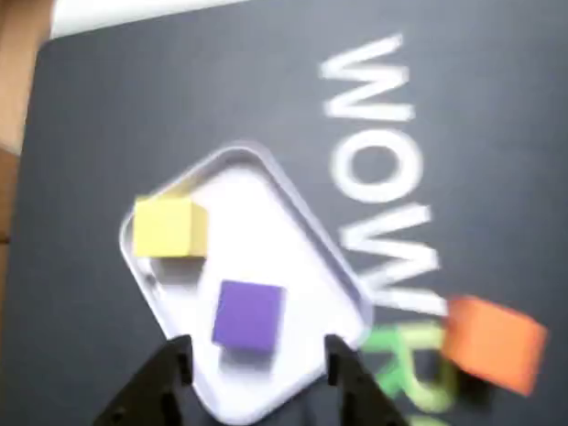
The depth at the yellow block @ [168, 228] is 15 cm.
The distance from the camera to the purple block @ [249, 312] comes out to 14 cm.
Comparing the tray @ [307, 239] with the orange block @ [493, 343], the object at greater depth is the tray.
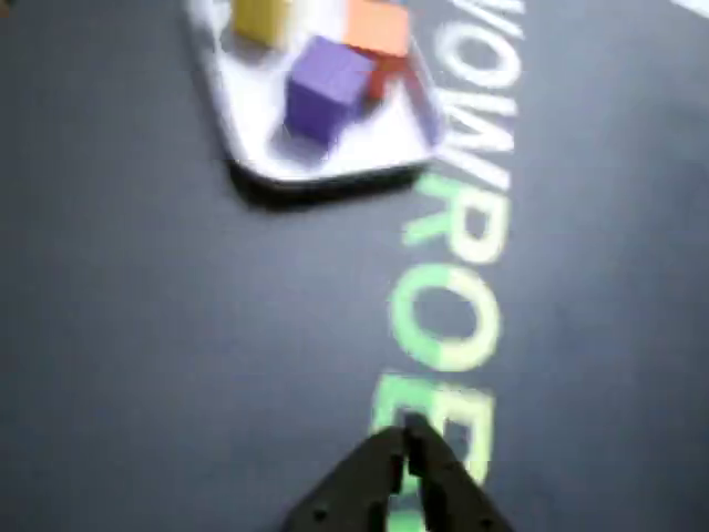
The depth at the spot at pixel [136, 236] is 13 cm.
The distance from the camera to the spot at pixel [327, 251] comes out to 14 cm.
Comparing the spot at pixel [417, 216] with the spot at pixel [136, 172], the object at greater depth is the spot at pixel [417, 216].
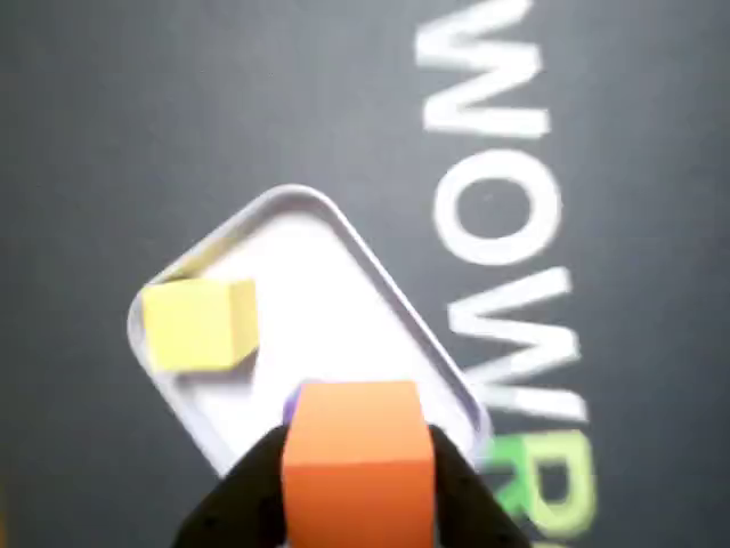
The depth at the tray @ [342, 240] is 15 cm.
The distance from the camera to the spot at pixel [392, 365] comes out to 15 cm.
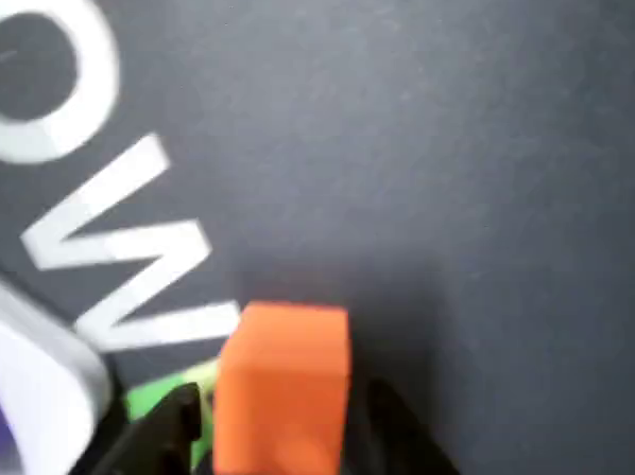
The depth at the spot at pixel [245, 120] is 8 cm.
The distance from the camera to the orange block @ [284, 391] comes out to 7 cm.
